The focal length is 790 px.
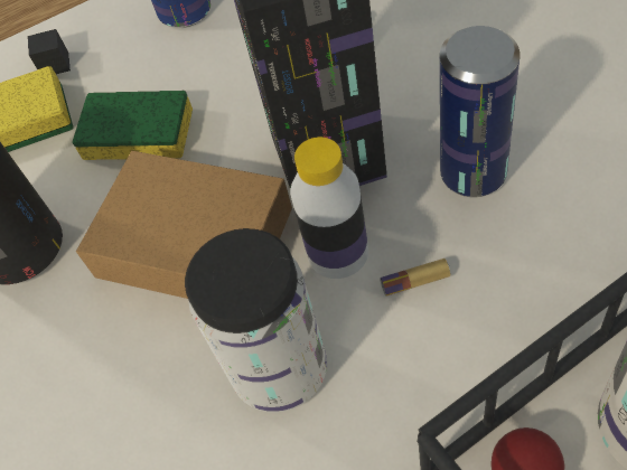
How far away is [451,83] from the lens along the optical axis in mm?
521

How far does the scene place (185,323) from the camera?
0.591 m

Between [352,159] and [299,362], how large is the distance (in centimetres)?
18.3

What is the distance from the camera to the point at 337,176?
1.680 feet

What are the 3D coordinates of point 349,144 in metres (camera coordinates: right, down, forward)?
(0.027, -0.068, 0.594)

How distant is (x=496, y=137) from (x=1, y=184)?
1.129 ft

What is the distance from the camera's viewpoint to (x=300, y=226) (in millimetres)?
557

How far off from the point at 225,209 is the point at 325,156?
11.6 centimetres

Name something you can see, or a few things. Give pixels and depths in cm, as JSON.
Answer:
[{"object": "block", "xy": [48, 52], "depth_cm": 73.5}, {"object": "ball", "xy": [527, 464], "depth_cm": 45.6}, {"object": "jar", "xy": [258, 318], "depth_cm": 43.3}, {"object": "sponge", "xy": [133, 124], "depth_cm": 67.5}]

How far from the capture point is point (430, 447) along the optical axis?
1.418ft

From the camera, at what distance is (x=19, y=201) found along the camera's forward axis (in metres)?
0.580

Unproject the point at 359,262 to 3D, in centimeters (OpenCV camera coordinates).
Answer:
(3.5, 2.0, 58.8)

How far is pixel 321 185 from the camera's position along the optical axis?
1.677ft

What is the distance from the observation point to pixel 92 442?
1.803 ft

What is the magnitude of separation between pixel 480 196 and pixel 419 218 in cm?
5.1
